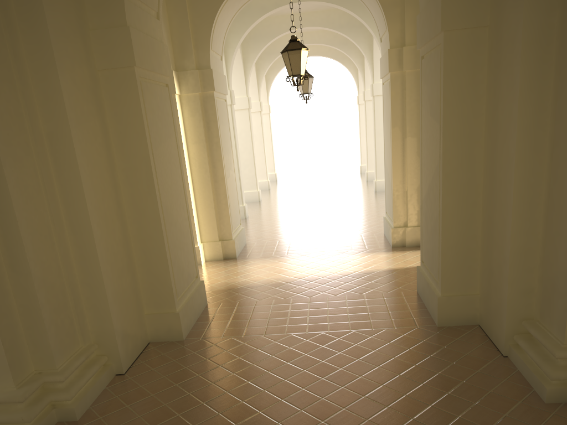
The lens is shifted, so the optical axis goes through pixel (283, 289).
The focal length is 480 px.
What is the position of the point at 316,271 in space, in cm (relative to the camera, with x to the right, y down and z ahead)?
(65, -36, 951)

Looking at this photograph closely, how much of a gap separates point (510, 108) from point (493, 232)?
1.40 meters

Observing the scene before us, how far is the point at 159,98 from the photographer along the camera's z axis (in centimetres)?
661

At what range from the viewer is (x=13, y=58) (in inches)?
186

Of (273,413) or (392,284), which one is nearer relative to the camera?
(273,413)

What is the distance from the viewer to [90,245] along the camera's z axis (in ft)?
18.1

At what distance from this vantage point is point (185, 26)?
960 cm

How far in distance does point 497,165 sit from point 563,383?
2.41 m

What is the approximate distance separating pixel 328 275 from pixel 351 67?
1946cm

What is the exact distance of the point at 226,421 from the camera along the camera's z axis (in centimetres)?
482

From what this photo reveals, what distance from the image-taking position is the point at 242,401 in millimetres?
5159

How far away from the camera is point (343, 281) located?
8721mm

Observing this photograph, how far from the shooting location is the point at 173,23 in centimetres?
960

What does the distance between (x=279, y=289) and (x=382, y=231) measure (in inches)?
190

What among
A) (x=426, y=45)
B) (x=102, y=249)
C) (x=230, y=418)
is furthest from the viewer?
(x=426, y=45)

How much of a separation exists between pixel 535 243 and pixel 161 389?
4394mm

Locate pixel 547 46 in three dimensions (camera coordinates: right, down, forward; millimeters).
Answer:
(2469, -2276, 4528)

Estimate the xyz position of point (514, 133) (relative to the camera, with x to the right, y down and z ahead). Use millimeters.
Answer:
(2306, -1568, 4849)

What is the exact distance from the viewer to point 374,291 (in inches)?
317

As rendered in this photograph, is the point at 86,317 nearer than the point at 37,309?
No

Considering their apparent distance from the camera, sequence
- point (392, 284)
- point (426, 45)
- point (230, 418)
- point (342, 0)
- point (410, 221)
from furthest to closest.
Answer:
point (342, 0) → point (410, 221) → point (392, 284) → point (426, 45) → point (230, 418)

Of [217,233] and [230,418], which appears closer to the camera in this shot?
[230,418]

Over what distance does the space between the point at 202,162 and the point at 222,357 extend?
560cm
